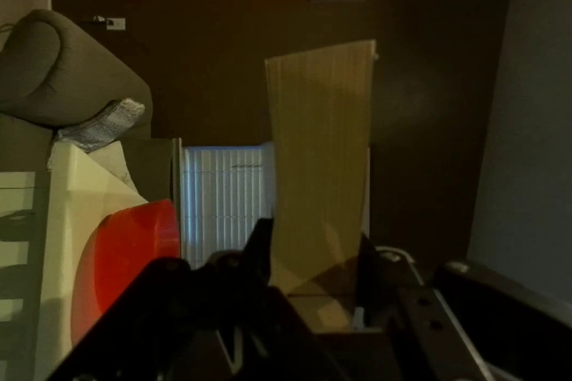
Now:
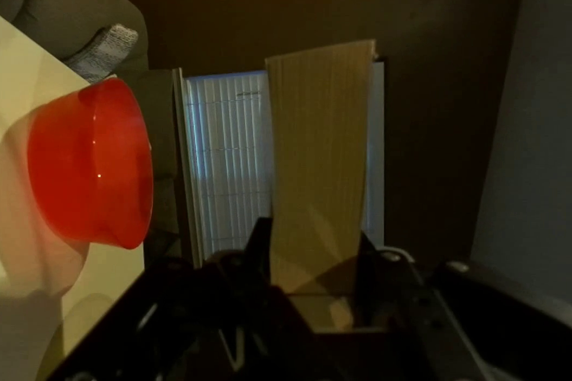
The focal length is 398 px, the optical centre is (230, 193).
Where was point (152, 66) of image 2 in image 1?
[154, 135]
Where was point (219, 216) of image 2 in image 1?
hidden
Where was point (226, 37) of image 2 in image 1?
[226, 113]
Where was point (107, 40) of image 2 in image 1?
[117, 111]
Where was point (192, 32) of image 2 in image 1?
[194, 107]
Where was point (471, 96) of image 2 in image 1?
[450, 184]
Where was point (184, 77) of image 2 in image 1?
[183, 147]
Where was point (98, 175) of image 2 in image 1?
hidden
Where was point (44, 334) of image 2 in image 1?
out of view
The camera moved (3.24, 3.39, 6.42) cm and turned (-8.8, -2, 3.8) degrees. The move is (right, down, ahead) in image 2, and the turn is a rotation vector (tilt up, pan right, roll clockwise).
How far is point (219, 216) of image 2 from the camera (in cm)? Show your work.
In image 1: hidden, so can't triangulate
Depth: about 250.5 cm
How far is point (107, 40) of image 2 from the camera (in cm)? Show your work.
In image 1: (117, 111)
Lens distortion: small
With the camera's turn undone = (117, 111) rotated by (8.8, 2, -3.8) degrees = (120, 54)
Shift in y = 54 - 40 = 14 px
Pixels from centre = 54 - 193 = -139 px
Depth = (focal length * move down - pixels from centre * move ahead) / shift = (398 * 3.39 - (-139) * 6.42) / 14 = (1349.22 - (-892.38)) / 14 = 2241.6 / 14 = 160.1 cm
